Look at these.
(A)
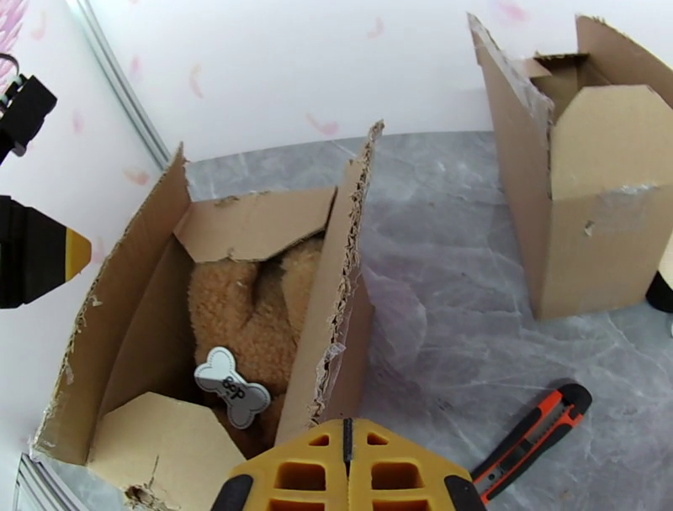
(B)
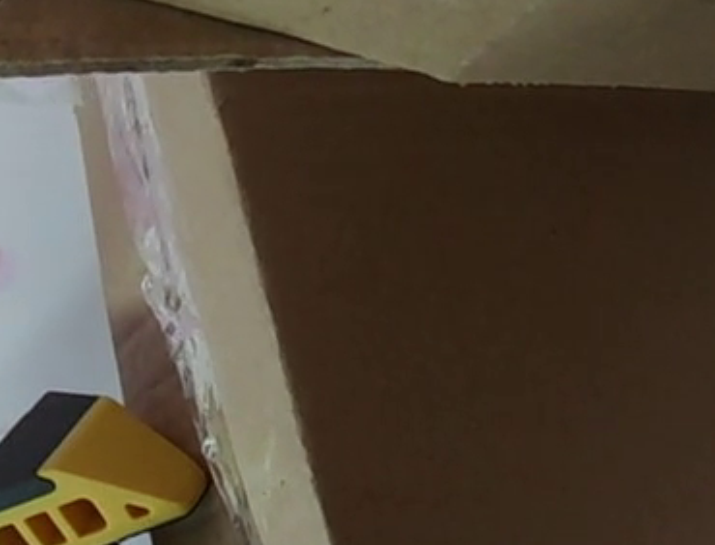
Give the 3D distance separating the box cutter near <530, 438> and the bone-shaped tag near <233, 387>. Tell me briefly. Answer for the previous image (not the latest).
Roughly 22.7 cm.
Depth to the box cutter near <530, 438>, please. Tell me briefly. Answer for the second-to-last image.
Depth: 22.2 cm.
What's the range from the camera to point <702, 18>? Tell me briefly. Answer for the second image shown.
Its depth is about 7.7 cm.
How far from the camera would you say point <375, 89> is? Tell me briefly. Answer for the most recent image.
It's about 14.5 cm away.
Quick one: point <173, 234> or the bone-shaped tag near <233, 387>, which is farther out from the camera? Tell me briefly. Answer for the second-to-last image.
Point <173, 234>, I'd say.
